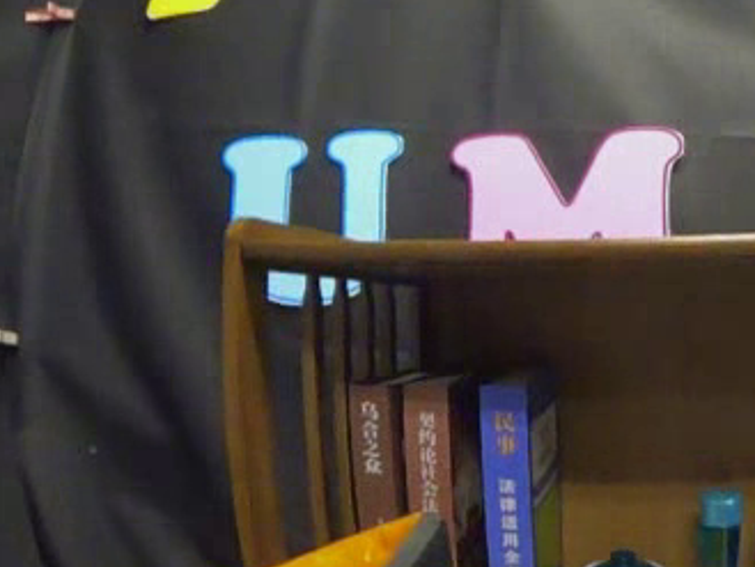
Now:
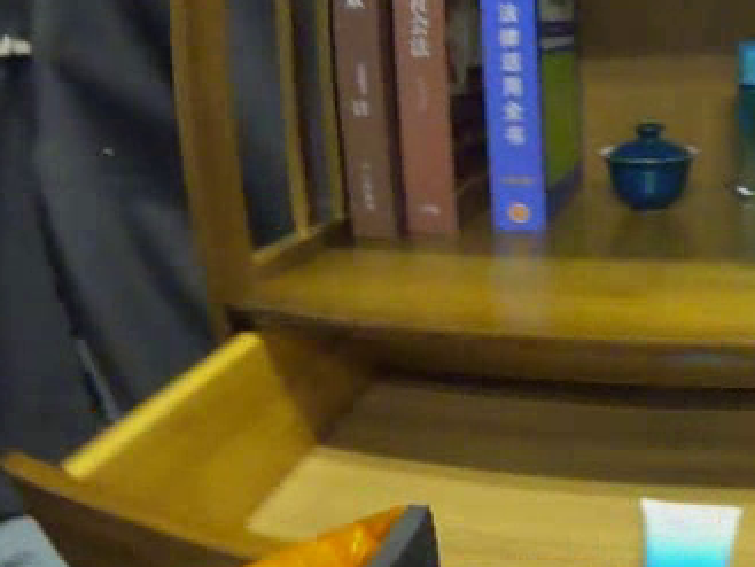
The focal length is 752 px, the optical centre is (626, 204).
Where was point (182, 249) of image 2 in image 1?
[171, 553]
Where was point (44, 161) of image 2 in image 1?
[30, 448]
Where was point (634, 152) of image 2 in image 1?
out of view
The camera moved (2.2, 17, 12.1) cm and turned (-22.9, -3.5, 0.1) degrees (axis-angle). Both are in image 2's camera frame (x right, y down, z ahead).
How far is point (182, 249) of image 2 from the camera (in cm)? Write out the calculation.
In image 1: (171, 553)
Lens distortion: too large to triangulate
Depth ≈ 115.1 cm
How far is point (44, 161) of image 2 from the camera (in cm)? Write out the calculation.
In image 1: (30, 448)
Lens distortion: too large to triangulate
Depth ≈ 107.6 cm
